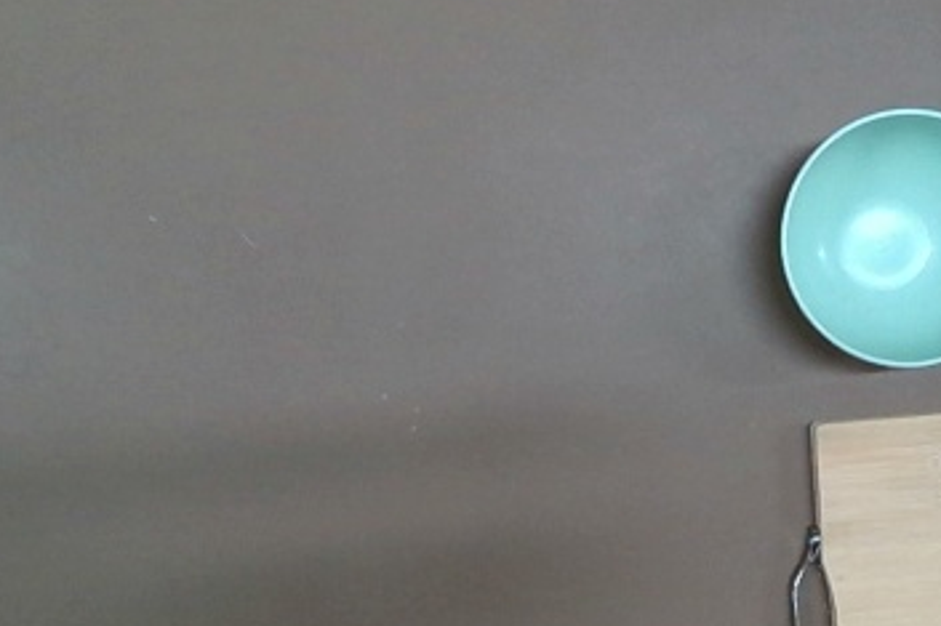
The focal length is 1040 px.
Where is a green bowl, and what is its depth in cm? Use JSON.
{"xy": [913, 235], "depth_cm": 57.4}
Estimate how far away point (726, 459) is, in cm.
58.8
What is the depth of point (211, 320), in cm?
57.8
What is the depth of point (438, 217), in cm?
57.8
